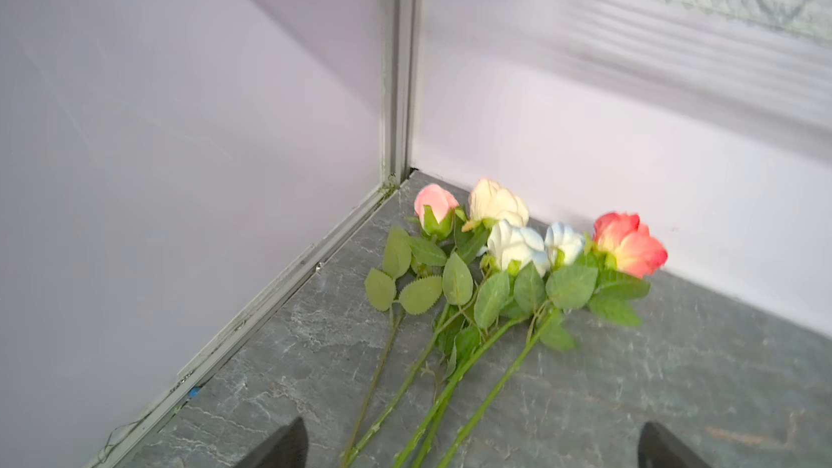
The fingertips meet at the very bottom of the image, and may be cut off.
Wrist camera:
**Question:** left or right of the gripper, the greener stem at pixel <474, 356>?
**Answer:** Right.

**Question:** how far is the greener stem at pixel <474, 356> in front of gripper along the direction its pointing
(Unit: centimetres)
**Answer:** 16.4 cm.

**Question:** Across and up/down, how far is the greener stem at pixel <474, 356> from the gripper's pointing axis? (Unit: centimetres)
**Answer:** Right: 1.5 cm, down: 12.0 cm.

